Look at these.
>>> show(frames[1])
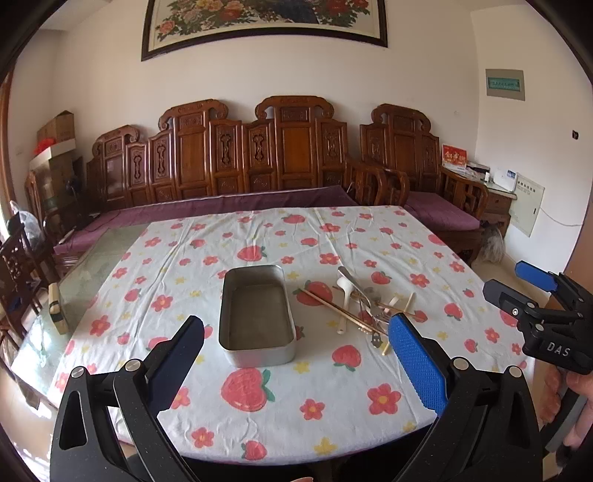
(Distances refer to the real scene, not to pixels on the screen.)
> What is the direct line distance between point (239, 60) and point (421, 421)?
Around 1864 millimeters.
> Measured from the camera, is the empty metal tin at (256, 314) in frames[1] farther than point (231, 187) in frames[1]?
No.
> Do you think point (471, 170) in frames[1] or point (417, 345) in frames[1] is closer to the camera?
Point (417, 345) in frames[1].
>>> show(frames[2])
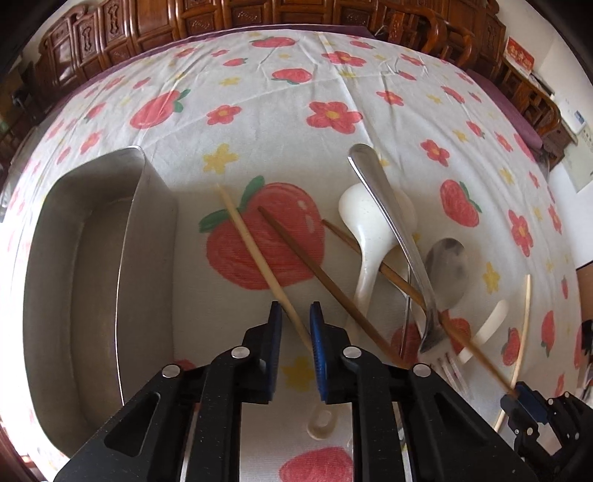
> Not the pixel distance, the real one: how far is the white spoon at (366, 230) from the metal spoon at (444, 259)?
Around 66 millimeters.
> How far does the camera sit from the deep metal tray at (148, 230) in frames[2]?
Around 105 millimeters.
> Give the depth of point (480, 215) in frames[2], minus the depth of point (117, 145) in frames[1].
-1038 millimeters.
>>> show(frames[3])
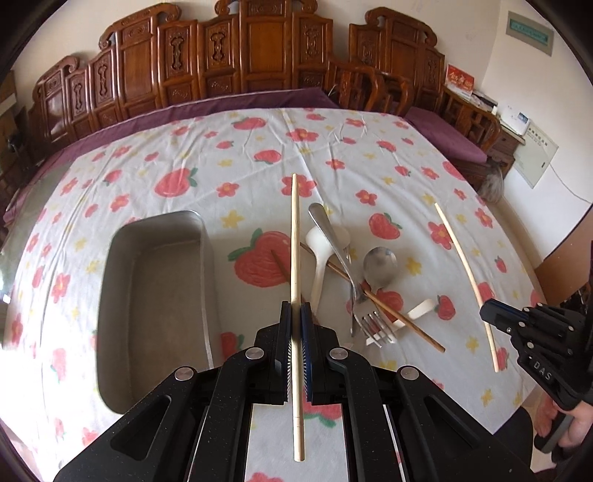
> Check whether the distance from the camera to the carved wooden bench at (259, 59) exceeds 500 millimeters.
Yes.
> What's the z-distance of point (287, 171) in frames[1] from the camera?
Around 1434 millimeters.
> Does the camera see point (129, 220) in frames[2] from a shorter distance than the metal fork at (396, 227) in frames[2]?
Yes.
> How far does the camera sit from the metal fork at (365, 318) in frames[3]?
Around 223 millimeters.
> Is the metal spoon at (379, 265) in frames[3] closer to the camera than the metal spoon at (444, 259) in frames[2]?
No.
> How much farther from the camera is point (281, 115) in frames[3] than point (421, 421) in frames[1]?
278 millimeters.
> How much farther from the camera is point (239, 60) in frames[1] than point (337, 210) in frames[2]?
942 millimeters.
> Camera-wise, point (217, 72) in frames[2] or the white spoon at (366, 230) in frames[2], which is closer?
The white spoon at (366, 230) in frames[2].
